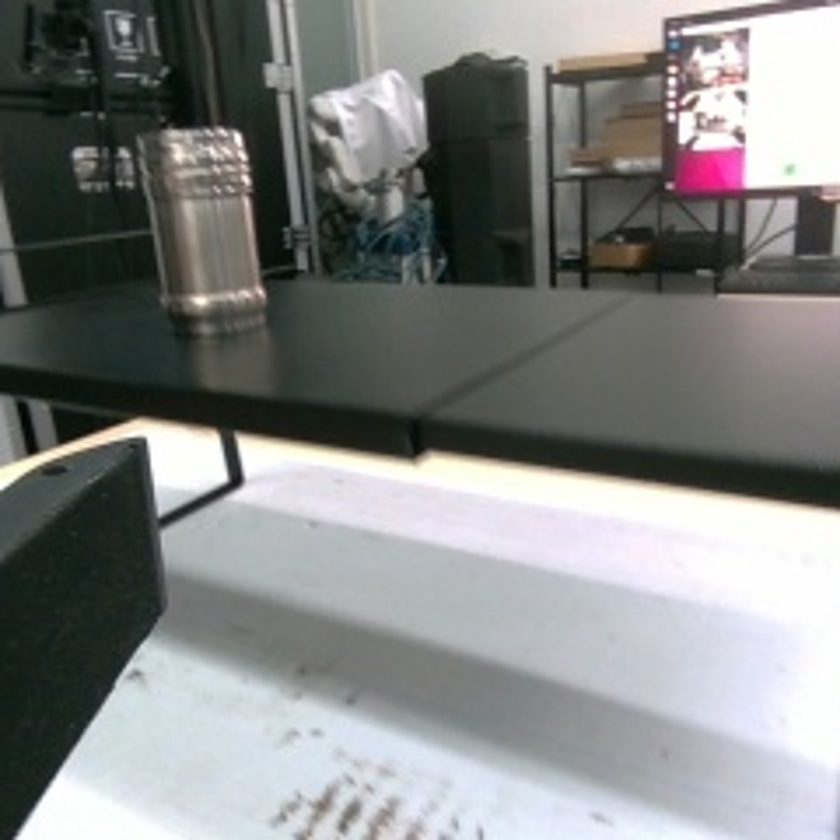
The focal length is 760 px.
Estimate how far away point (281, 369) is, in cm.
24.7
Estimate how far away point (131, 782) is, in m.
0.277
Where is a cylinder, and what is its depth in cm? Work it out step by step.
Position in the image: (204, 208)
Edges: (156, 237), (253, 223)
Span in pixels = sqrt((253 - 156)^2 + (237 - 223)^2) = 98 px
True span: about 3.8 cm
Depth = focal length * true span / span in pixels = 760 * 3.8 / 98 = 29.5 cm
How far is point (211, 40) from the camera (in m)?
1.303
